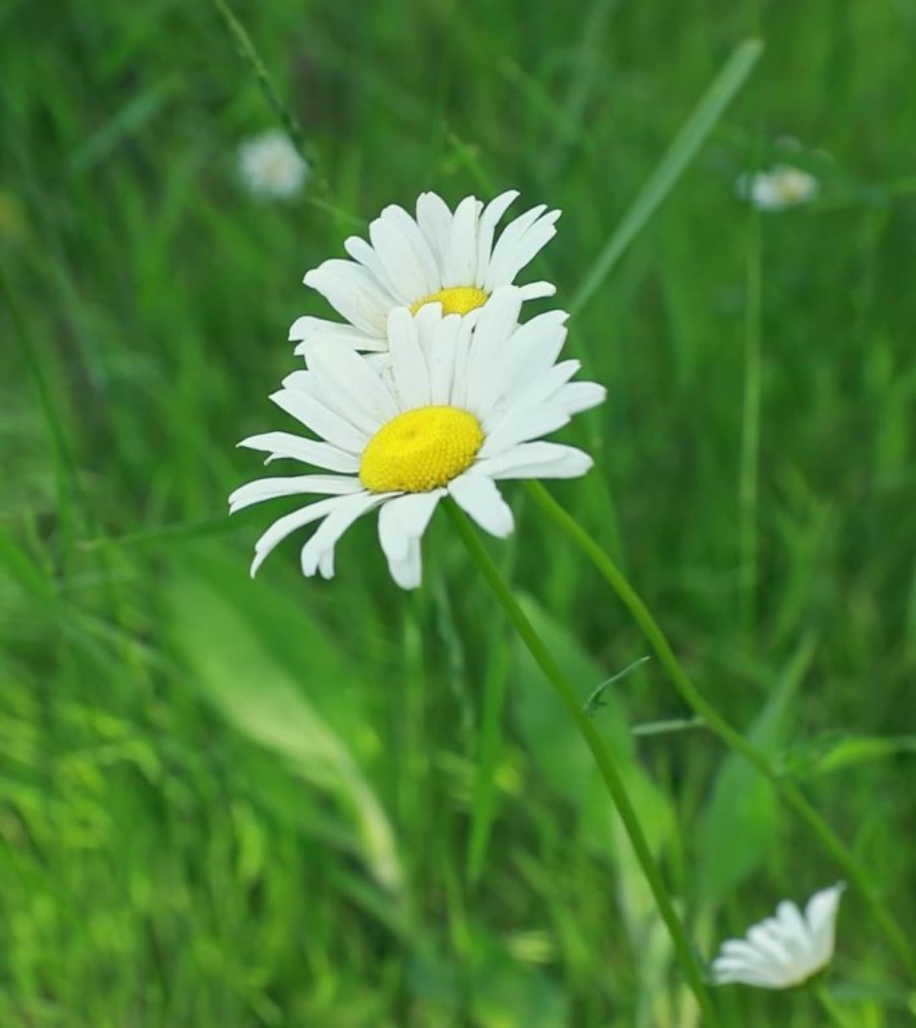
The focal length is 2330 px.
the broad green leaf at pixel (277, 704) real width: 2.4 cm.
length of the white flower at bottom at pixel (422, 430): 4.7 cm.
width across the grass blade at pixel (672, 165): 0.4 cm.
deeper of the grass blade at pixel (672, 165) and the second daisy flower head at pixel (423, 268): The grass blade.
